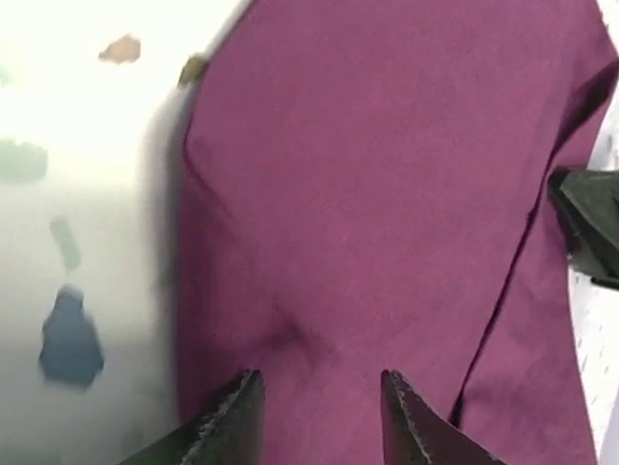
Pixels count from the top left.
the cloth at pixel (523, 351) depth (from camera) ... 30.0cm
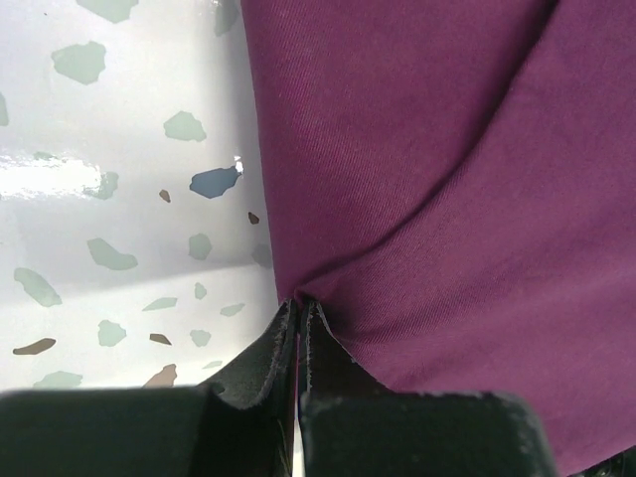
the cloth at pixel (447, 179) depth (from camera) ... 14.0cm
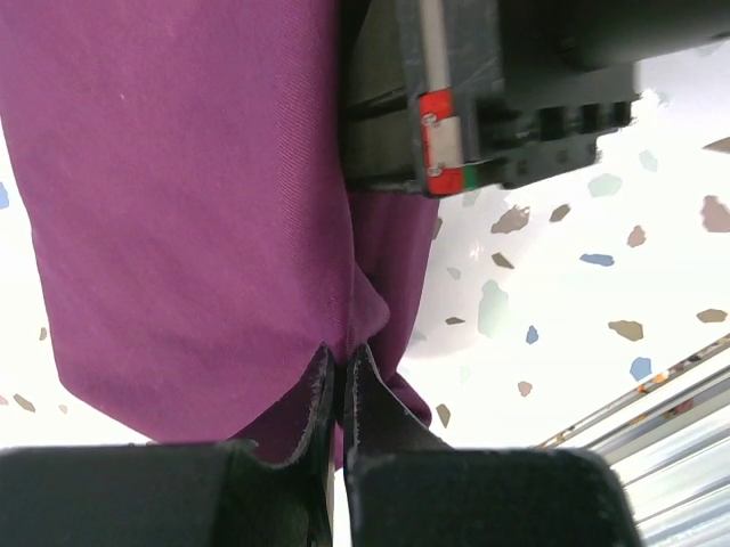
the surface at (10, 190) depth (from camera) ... 26.5cm
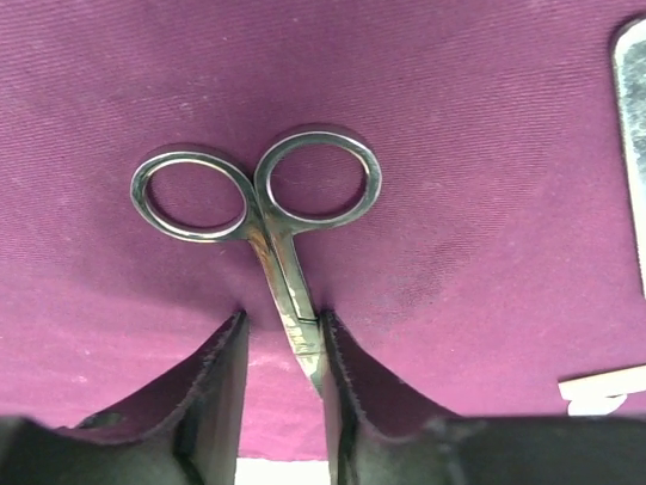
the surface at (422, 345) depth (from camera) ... 16.4cm
